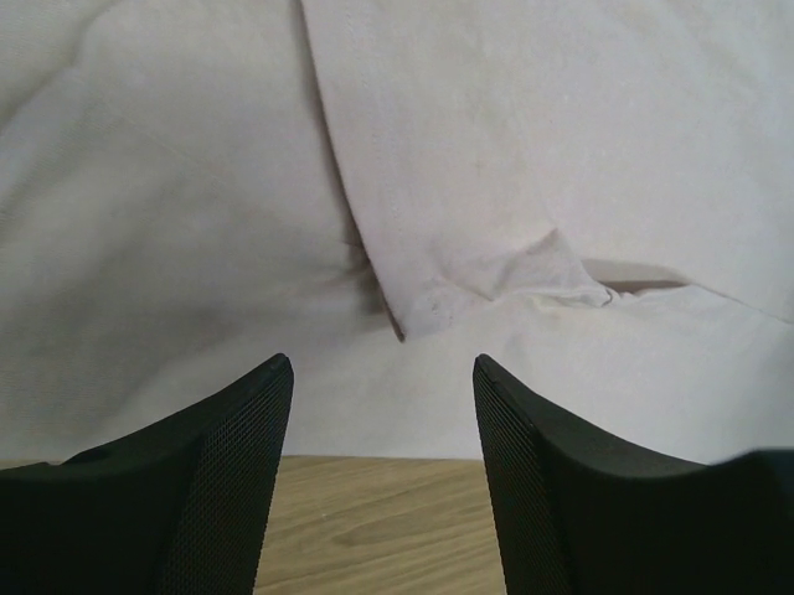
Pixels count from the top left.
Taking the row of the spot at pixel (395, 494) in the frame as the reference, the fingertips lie above it.
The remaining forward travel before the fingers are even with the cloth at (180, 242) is 3.0 cm.
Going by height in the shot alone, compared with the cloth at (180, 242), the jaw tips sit lower.
